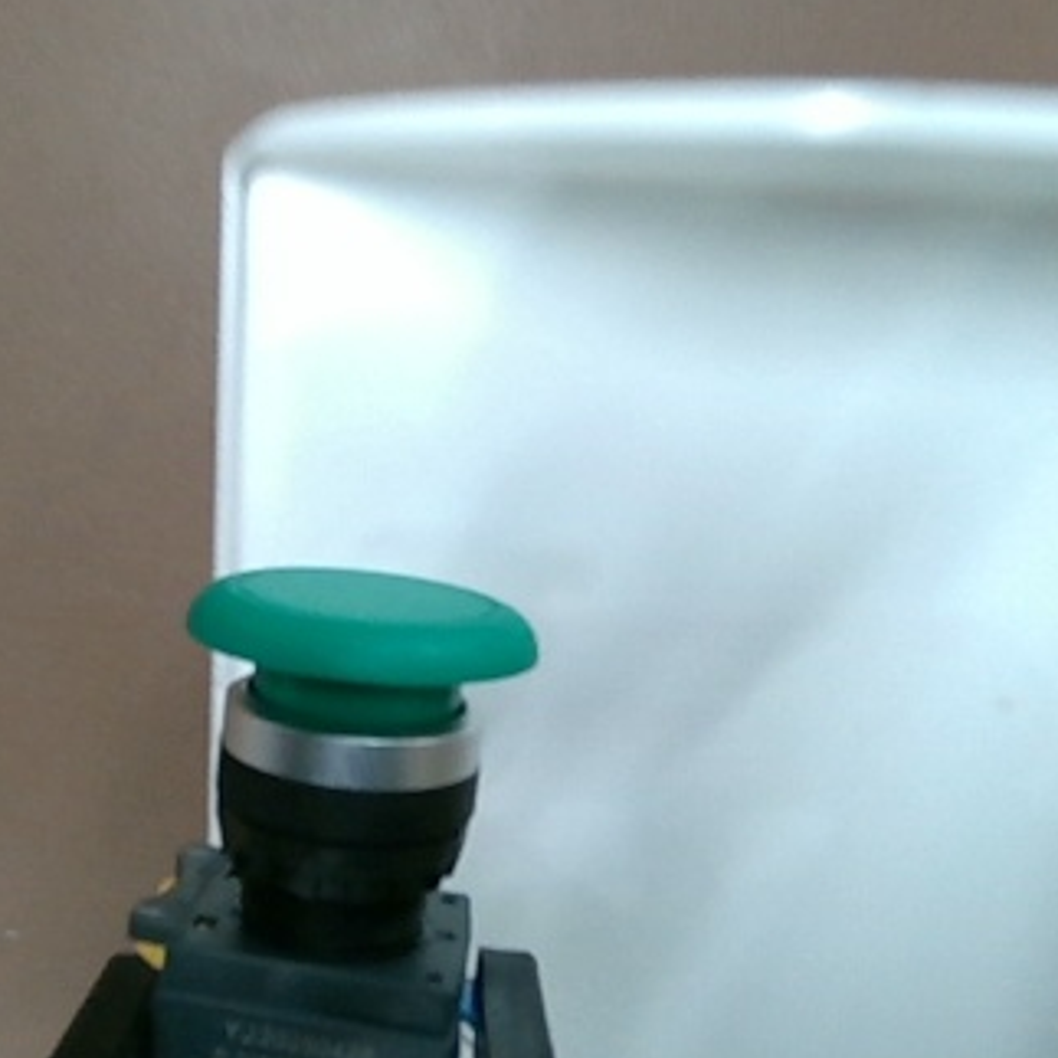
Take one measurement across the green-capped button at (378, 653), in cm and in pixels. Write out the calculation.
True size ~ 3.7 cm
Opposite edges: (195, 635), (524, 668)
Size in the image = sqrt((524 - 195)**2 + (668 - 635)**2) = 331 px
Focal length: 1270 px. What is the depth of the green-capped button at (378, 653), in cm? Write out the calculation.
Depth = focal length * true size / size in the image = 1270 * 3.7 / 331 = 14.2 cm
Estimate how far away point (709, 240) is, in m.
0.200
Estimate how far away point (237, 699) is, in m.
0.140
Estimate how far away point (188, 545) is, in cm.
29.3
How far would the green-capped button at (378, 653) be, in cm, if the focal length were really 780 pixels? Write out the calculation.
Depth = focal length * true size / size in the image = 780 * 3.7 / 331 = 8.7 cm
